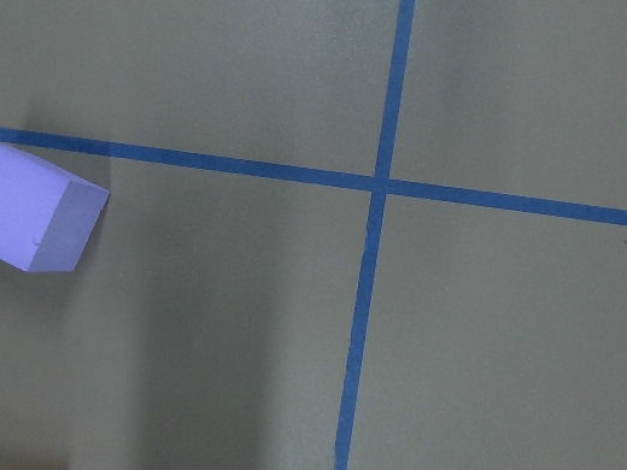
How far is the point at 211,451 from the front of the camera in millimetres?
370

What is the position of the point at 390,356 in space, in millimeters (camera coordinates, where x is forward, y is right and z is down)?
(371, 51, 81)

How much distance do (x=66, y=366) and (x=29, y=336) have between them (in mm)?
34

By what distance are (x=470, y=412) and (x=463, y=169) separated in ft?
0.531

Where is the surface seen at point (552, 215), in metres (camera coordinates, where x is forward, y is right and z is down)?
(0.372, 0.158, -0.013)

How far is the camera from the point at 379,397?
0.370 metres

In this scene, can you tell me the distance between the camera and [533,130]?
0.375m

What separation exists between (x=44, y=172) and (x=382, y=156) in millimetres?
211

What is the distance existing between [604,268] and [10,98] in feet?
1.376

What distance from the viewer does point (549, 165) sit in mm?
374

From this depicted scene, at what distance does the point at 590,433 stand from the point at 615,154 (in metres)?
0.184

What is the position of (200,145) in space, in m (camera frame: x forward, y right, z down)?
(0.380, -0.077, -0.061)

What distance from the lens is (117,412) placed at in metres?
0.373

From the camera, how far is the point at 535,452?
0.366 meters

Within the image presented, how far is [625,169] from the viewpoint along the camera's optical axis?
0.372 m

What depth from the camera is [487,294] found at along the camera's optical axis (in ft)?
1.217

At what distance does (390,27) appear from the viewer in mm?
380

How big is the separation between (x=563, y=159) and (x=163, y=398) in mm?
312
